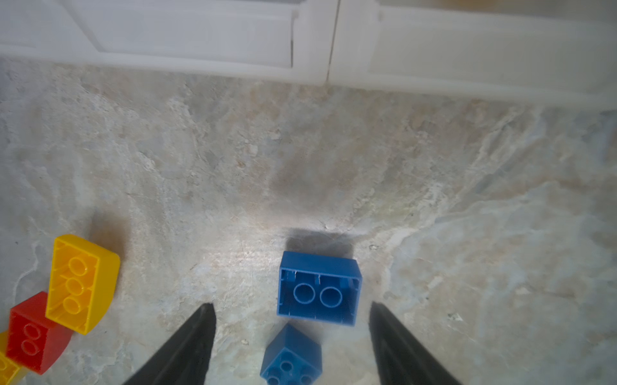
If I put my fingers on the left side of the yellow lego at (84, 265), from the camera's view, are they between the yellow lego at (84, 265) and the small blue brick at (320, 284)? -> No.
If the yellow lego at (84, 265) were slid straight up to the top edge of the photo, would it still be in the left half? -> Yes.
